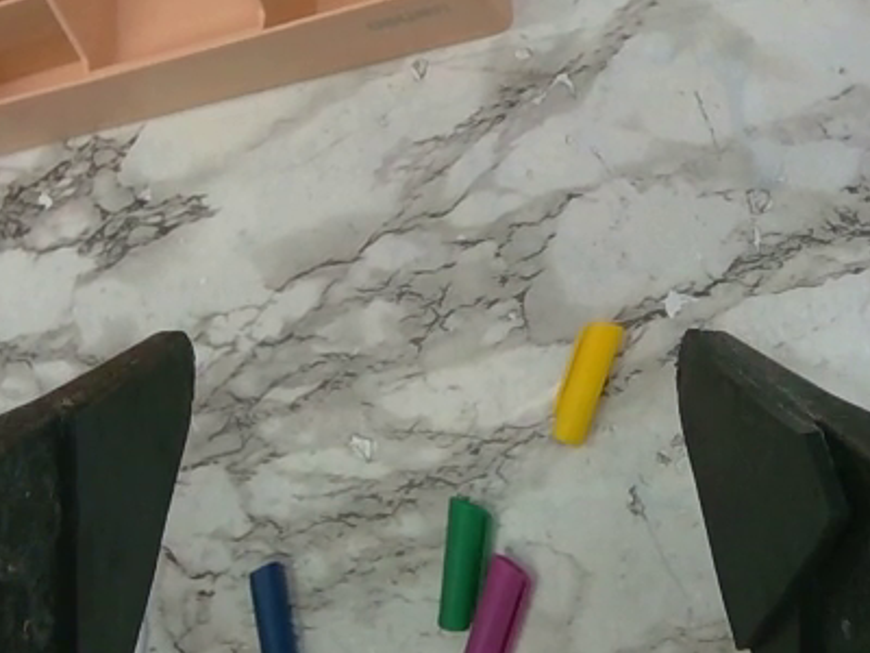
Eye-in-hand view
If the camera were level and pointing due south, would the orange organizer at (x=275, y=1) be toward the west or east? East
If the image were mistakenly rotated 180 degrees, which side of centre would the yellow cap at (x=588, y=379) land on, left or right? Left
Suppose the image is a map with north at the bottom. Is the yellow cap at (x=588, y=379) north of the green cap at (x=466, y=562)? No
